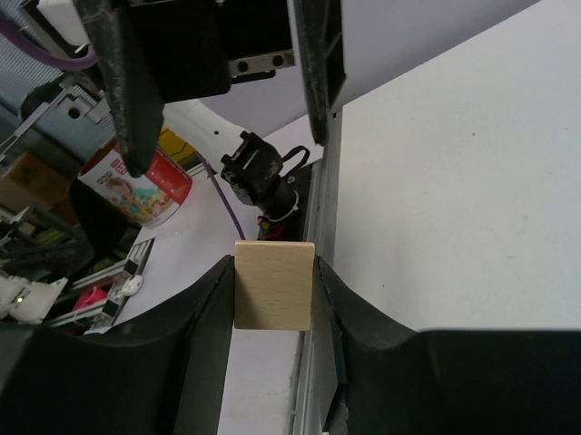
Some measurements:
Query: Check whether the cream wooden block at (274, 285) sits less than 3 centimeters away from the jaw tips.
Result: yes
